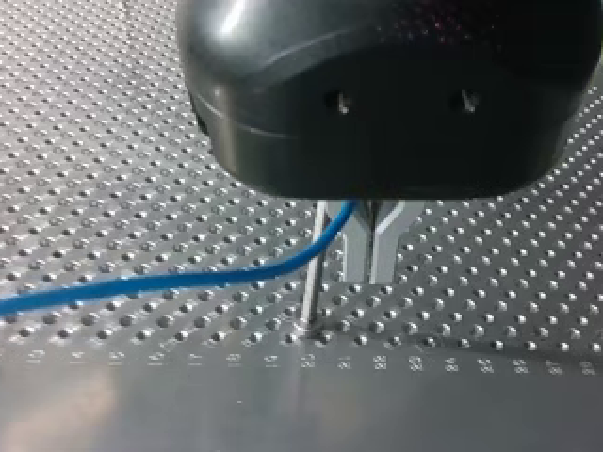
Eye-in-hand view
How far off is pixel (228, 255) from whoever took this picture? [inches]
approximately 14.4 in
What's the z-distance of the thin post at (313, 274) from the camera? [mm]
approximately 296 mm
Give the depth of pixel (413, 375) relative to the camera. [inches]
approximately 12.0 in
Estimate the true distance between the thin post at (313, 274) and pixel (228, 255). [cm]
approximately 8.7 cm
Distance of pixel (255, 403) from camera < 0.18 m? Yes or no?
no
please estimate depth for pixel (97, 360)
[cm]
approximately 29.9 cm
